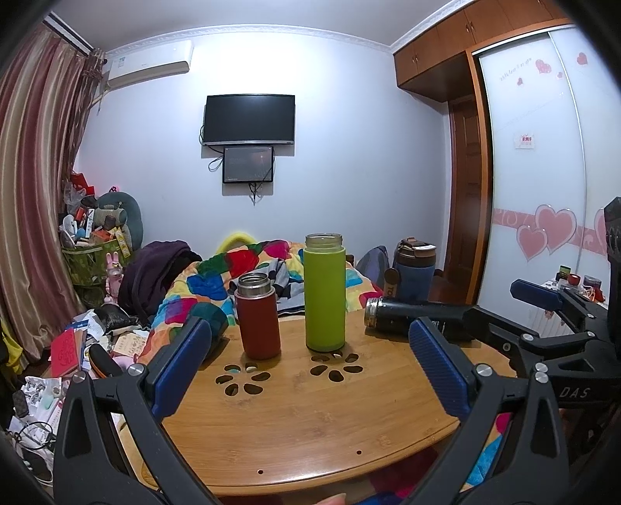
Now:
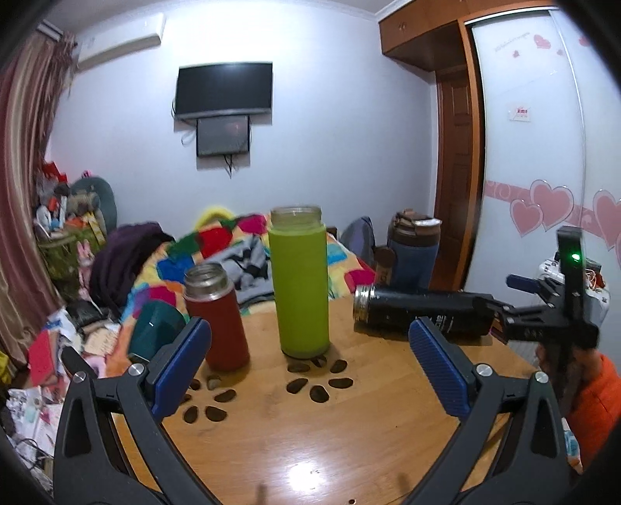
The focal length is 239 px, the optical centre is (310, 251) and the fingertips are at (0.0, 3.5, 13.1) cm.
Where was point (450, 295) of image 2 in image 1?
[444, 305]
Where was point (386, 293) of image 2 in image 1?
[391, 303]
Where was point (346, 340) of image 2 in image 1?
[359, 341]
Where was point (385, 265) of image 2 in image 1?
[391, 283]
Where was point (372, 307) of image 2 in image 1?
[379, 314]
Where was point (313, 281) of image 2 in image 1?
[334, 290]
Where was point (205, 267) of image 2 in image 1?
[252, 275]
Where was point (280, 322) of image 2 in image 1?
[307, 323]
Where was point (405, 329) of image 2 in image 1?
[405, 332]
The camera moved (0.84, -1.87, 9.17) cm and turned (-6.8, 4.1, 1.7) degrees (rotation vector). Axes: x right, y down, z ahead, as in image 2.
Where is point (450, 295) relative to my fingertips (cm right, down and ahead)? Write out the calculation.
In image 1: (444, 305)
Lens distortion: significant, but it mostly cancels in the depth
Corrected for the turn = (444, 305) rotated by (6.8, -4.1, -1.7) degrees = (421, 271)
Parallax in x = 421 - 450 = -29 px
Pixels from centre = 421 - 310 = 111 px
Depth = (focal length * move right - pixels from centre * move ahead) / parallax = (239 * 0.84 - 111 * 9.17) / (-29) = (200.76 - 1017.87) / (-29) = -817.11 / (-29) = 28.2 cm
Right of the camera ≈ 19.0 cm
Down from the camera ≈ 5.9 cm
From the fingertips = (right, down, depth) - fingertips = (19.0, 5.9, 28.2) - (0.0, 3.5, 13.1) = (19.0, 2.4, 15.1) cm
Between the fingers? no
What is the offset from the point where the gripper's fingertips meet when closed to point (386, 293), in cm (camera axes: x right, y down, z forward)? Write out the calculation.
In image 1: (391, 303)
Lens distortion: too large to triangulate
Depth ≈ 31.1 cm
Right of the camera ≈ 10.3 cm
Down from the camera ≈ 5.6 cm
From the fingertips = (right, down, depth) - fingertips = (10.3, 5.6, 31.1) - (0.0, 3.5, 13.1) = (10.3, 2.1, 18.0) cm
Between the fingers? no
